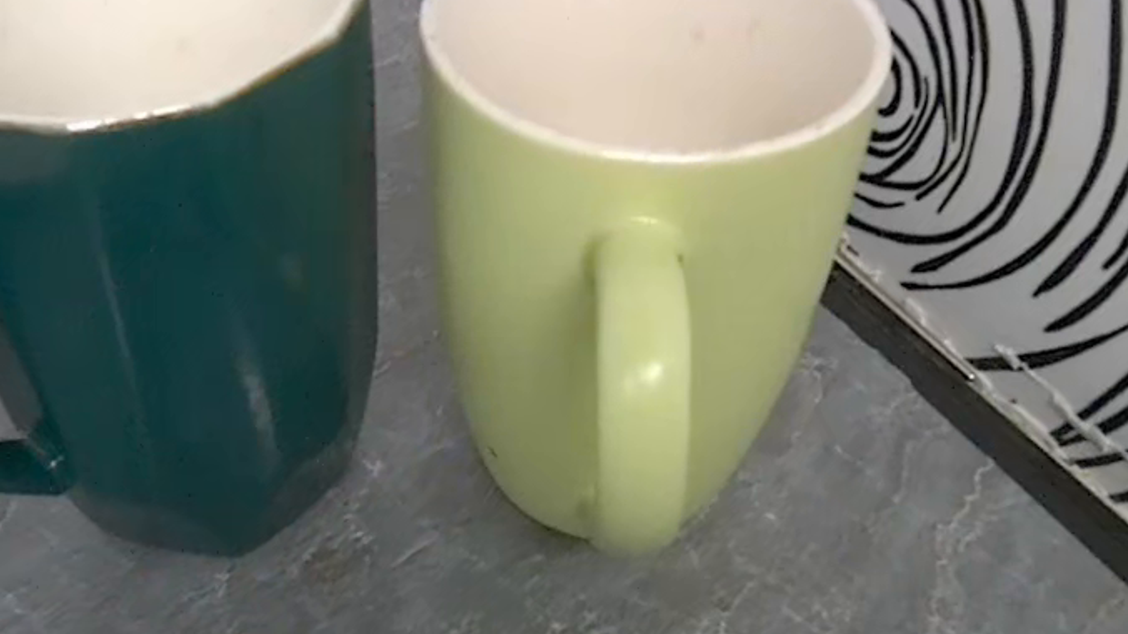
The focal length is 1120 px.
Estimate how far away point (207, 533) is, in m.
0.231
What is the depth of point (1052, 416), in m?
0.331
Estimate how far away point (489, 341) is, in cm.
21.0
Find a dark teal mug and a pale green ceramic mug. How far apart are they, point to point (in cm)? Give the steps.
Dark teal mug: at (107, 42), depth ~ 22.0 cm
Pale green ceramic mug: at (663, 62), depth ~ 23.6 cm
Difference across the image ~ 11.2 cm
Depth difference = 23.6 - 22.0 = 1.6 cm
Straight-line distance = sqrt(difference across the image**2 + depth difference**2) = sqrt(11.2**2 + 1.6**2) = 11.3 cm
